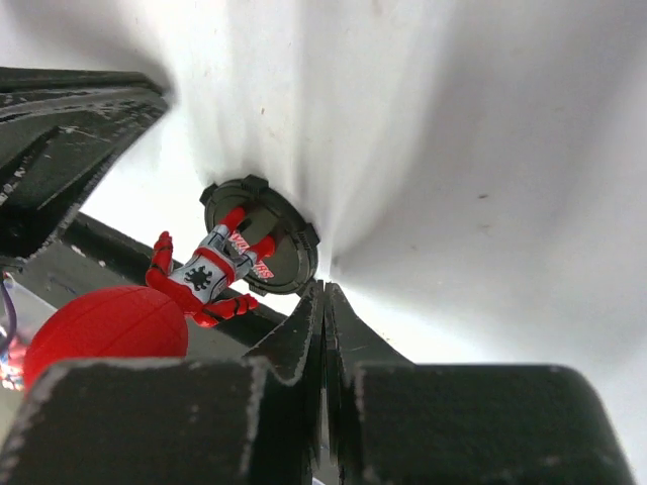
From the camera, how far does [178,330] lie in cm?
10.6

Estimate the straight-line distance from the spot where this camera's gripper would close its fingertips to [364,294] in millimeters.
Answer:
16

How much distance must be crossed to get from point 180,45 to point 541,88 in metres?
0.110

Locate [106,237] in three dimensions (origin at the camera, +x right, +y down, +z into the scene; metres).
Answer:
(-0.149, -0.005, 0.264)

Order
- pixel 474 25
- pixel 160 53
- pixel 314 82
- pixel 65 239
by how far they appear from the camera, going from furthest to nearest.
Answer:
1. pixel 65 239
2. pixel 160 53
3. pixel 314 82
4. pixel 474 25

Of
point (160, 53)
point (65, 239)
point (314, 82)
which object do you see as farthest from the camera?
point (65, 239)

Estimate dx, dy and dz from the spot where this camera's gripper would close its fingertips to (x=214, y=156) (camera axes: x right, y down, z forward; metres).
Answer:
(-0.042, -0.051, 0.002)

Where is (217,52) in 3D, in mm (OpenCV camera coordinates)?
(-35, -61, 124)

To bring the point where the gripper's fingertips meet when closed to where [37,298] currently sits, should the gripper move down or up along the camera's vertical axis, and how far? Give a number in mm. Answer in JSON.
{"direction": "down", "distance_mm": 37}

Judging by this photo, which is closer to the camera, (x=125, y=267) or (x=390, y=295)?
(x=390, y=295)

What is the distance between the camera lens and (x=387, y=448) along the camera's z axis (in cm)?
2.9

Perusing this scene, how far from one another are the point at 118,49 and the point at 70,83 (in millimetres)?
33

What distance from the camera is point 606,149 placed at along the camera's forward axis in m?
0.086

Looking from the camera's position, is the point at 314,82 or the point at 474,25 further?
the point at 314,82

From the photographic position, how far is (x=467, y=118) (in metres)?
0.097

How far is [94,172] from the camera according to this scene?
0.144 metres

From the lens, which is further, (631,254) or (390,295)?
(390,295)

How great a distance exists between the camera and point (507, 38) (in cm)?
8.4

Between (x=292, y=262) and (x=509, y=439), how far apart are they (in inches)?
4.91

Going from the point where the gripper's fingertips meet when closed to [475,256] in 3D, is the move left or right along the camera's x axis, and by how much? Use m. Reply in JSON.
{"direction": "right", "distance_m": 0.045}

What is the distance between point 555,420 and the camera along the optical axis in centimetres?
3.0

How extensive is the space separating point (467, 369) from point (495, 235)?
3.41 inches

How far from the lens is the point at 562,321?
116 mm

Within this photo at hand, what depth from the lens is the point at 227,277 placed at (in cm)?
13.9

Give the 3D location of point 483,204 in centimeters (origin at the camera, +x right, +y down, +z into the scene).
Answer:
(4.3, -1.1, 10.8)

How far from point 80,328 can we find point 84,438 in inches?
2.87

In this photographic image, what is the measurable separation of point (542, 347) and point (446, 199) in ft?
0.190
